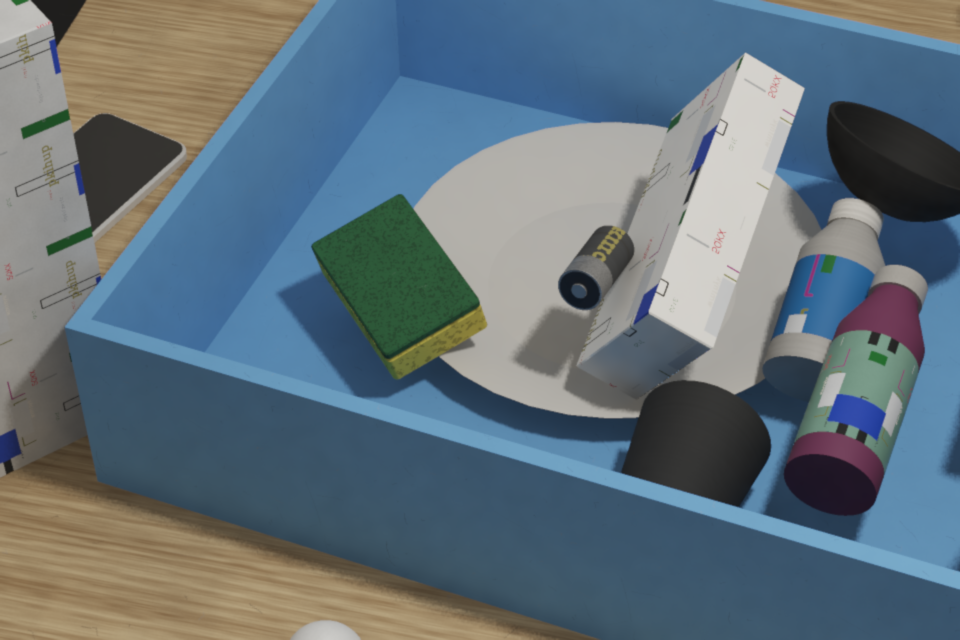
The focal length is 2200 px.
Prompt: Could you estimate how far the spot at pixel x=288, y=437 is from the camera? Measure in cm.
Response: 112.3 centimeters.

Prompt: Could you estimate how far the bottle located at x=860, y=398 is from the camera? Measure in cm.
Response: 112.1 centimeters.

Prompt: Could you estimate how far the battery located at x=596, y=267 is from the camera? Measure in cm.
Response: 118.9 centimeters.

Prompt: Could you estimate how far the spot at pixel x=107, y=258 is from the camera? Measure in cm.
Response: 135.1 centimeters.

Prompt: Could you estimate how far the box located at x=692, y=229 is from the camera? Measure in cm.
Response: 117.4 centimeters.

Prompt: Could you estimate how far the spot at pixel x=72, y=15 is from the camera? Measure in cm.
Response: 297.9 centimeters.

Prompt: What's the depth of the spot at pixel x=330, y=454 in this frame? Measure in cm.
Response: 111.9 centimeters.

